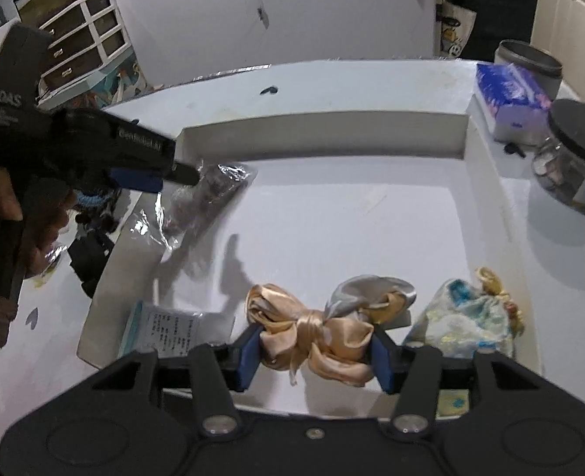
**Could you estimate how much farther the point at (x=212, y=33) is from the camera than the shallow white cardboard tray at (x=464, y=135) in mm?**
722

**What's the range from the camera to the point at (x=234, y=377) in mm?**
90

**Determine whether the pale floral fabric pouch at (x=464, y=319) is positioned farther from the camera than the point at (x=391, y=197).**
No

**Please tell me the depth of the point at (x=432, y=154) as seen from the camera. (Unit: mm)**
317

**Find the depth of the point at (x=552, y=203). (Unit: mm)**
252

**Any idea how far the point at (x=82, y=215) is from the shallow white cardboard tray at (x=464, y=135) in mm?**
456

